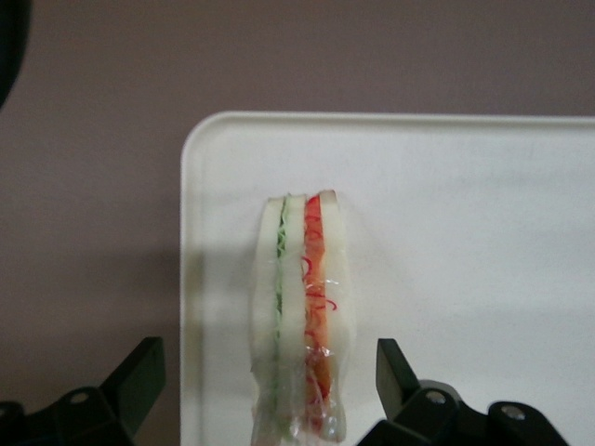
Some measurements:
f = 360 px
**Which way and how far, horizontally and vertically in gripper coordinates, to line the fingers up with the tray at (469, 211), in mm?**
right: 126 millimeters and up: 50 millimeters

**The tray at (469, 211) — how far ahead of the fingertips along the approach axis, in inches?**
3.4 inches

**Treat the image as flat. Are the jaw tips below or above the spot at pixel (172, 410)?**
above

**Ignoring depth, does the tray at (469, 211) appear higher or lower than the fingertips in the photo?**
higher

